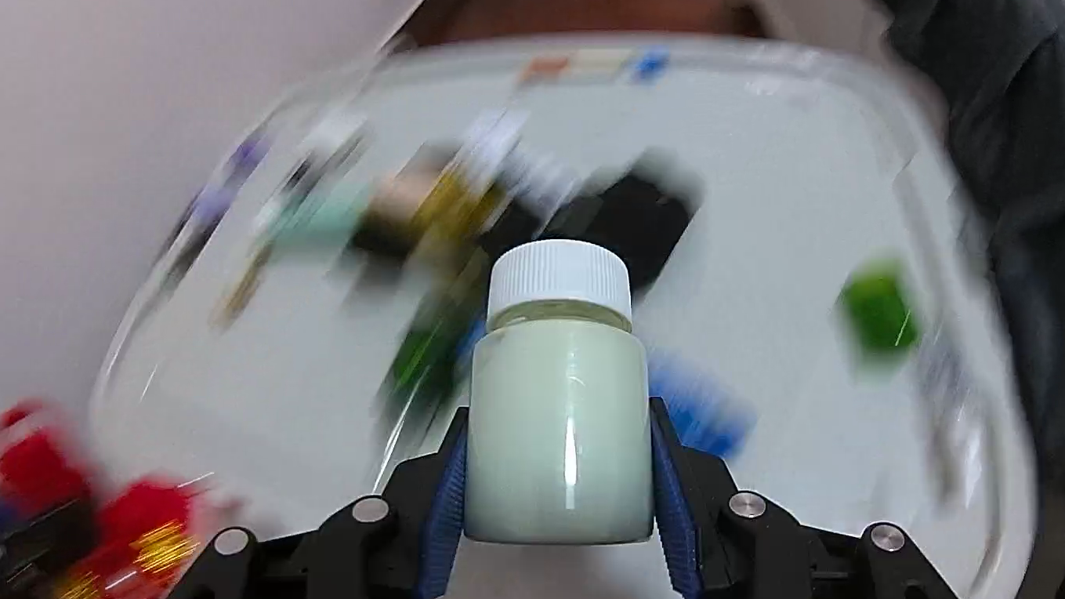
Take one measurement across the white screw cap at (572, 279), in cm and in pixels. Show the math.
True size ≈ 3.4 cm
Edges: (489, 278), (628, 280)
Size in the image = √((628 − 489)² + (280 − 278)²) = 139 px
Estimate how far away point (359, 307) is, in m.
0.273
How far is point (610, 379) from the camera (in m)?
0.091
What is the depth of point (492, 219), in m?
0.242
